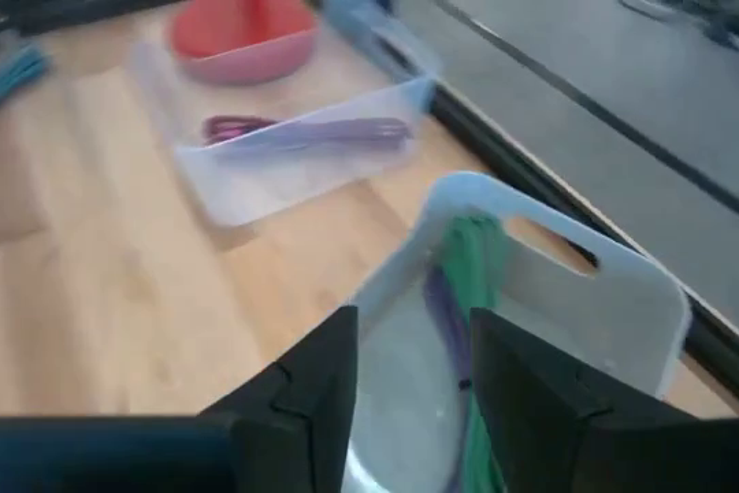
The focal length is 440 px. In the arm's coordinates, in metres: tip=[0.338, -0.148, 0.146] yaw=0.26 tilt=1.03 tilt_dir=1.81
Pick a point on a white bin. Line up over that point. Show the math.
White bin: pixel (612, 314)
Going straight down, the gripper lands at: (380, 467)
Gap right in the picture ≈ 0.133 m
Gap up in the picture ≈ 0.075 m
Picture right, in the arm's axes = (cos(yaw), sin(yaw)) = (cos(0.26), sin(0.26)) = (0.966, 0.257)
Picture up, in the arm's axes = (-sin(yaw), cos(yaw)) = (-0.257, 0.966)
Move = gap right × picture right + gap up × picture up = 0.133 × (0.966, 0.257) + 0.075 × (-0.257, 0.966) = (0.109, 0.107) m
Goal = tip + move = (0.338, -0.148) + (0.109, 0.107) = (0.447, -0.041) m
Length of the move = √(0.109² + 0.107²) = 0.153 m
Lined up before the move (within 0.02 m)? 0.153 ≥ 0.02, so no
